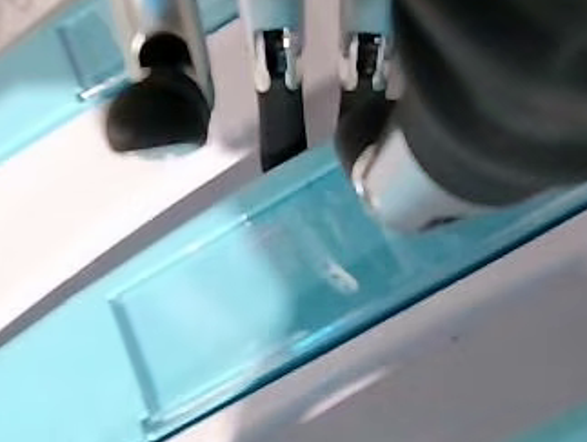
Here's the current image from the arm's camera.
Quick one: the point at x=64, y=275 or the point at x=53, y=421, which is farther out from the camera? Return JSON.
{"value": "point at x=64, y=275"}
Of the two, the point at x=46, y=419 and the point at x=586, y=215, which is closest to the camera? Return JSON.
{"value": "point at x=586, y=215"}
Along the viewing direction, how far away is the point at x=24, y=180 in inches? Return JSON.
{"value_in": 9.8}
How far back from the lens is the point at x=102, y=170 in inches? Return JSON.
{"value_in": 9.1}
Give the 3D distance separating the point at x=64, y=275 and the point at x=586, y=215. Give it in inches. Return JSON.
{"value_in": 7.1}
